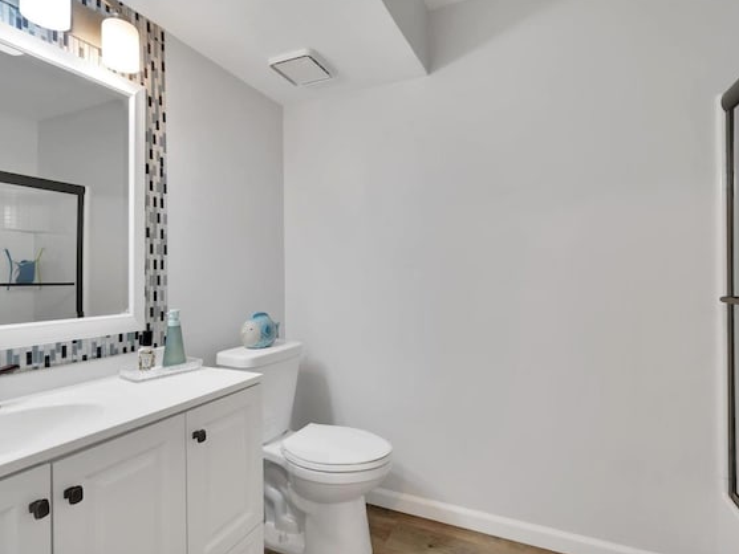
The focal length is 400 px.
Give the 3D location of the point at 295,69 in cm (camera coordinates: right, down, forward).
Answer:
(-35, -98, 191)

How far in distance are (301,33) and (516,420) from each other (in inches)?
74.4

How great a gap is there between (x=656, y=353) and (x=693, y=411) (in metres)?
0.24

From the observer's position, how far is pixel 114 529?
964 mm

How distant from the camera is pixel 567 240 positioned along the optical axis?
5.58 feet

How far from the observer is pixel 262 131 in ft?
7.18

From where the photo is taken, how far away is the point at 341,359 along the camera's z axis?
2.19 metres

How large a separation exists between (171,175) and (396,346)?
4.19 feet

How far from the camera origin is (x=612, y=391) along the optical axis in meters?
1.62

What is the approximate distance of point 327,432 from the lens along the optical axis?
5.83ft

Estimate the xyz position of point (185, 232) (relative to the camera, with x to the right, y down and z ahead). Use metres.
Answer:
(-0.78, -0.19, 1.75)

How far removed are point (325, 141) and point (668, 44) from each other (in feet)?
5.16

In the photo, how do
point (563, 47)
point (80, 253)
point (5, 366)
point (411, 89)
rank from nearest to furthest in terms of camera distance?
point (5, 366) → point (80, 253) → point (563, 47) → point (411, 89)

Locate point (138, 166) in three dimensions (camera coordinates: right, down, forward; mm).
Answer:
(-870, -418, 1552)

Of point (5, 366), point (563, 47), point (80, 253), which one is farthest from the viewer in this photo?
point (563, 47)

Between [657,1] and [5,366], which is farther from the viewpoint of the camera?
[657,1]

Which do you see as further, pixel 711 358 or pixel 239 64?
pixel 239 64

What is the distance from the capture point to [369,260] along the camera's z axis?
6.94 ft

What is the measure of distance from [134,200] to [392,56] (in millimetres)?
1239

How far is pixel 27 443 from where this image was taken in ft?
3.50

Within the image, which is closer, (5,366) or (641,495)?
(5,366)

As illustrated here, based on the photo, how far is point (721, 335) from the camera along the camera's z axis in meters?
1.46

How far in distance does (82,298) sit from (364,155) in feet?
4.55
